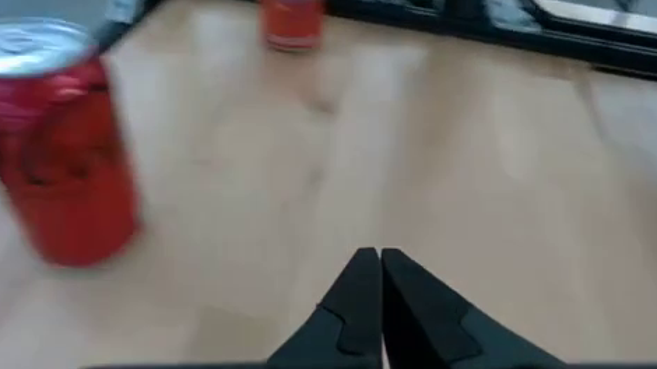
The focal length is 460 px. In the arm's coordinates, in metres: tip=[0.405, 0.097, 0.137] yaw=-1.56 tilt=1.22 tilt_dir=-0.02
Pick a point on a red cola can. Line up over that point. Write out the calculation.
Red cola can: pixel (31, 85)
Where the gripper would land: below the image
Error right in the image ≈ -0.134 m
Error up in the image ≈ 0.099 m
Image right, in the arm's axes = (cos(yaw), sin(yaw)) = (cos(-1.56), sin(-1.56)) = (0.011, -1.000)
Image up, in the arm's axes = (-sin(yaw), cos(yaw)) = (1.000, 0.011)
Move = error right × image right + error up × image up = -0.134 × (0.011, -1.000) + 0.099 × (1.000, 0.011) = (0.098, 0.135) m
Target = tip + move = (0.405, 0.097) + (0.098, 0.135) = (0.503, 0.232) m
Distance to move = √(0.098² + 0.135²) = 0.167 m
Already lined up (within 0.02 m)? 0.167 ≥ 0.02, so no
